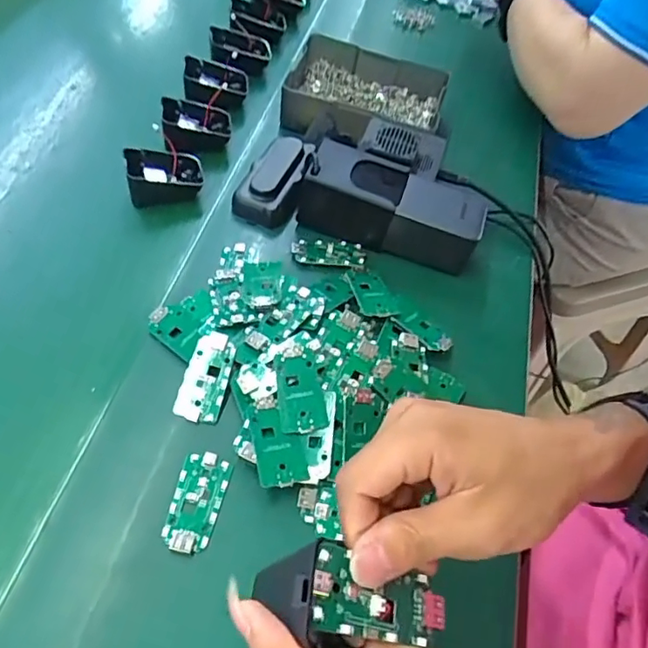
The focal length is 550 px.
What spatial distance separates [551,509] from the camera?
0.756 ft

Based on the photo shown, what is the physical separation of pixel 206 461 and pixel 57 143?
1.236ft

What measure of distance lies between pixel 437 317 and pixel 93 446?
0.28 metres

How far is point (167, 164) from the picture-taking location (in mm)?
518

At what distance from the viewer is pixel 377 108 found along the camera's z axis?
25.15 inches

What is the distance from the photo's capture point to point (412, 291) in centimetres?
47.8

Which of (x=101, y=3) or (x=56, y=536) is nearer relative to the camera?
(x=56, y=536)

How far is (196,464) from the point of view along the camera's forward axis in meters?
0.37

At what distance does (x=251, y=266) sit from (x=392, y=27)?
1.618ft

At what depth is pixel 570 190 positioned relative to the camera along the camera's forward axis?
74.2 centimetres

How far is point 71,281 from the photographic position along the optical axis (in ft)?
1.84

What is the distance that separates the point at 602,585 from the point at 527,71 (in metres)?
0.48

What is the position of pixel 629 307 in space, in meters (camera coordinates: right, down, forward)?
(0.491, -0.026, 0.899)

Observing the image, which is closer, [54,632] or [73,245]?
[54,632]

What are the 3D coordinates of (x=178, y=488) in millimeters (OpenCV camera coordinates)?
(-95, 108, 357)

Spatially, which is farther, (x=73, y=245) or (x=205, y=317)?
(x=73, y=245)

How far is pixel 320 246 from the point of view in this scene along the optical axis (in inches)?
19.61

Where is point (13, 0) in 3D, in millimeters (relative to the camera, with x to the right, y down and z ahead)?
(-422, -439, 759)

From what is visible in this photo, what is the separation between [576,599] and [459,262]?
11.03 inches

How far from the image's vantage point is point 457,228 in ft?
1.53

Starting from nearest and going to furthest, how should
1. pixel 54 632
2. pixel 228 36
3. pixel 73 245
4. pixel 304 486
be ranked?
pixel 54 632
pixel 304 486
pixel 73 245
pixel 228 36

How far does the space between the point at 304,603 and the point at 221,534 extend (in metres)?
0.15

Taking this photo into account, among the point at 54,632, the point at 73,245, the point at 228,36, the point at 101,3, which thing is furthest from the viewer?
the point at 101,3
